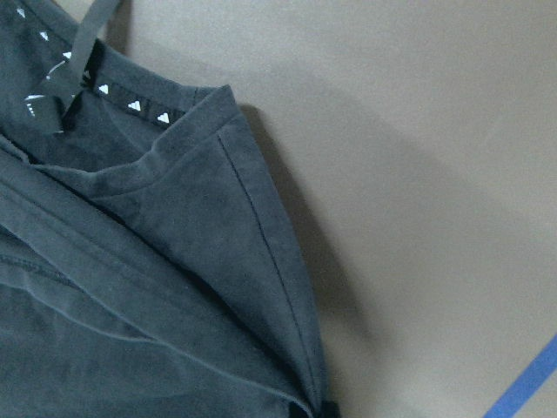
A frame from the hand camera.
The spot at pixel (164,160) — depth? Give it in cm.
20.7 cm.
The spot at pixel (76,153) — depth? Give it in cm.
23.1 cm.
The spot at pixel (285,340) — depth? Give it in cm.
17.8 cm.
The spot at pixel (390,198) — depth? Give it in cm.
19.2 cm.
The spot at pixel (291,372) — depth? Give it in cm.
17.6 cm.
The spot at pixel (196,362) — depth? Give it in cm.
20.2 cm.
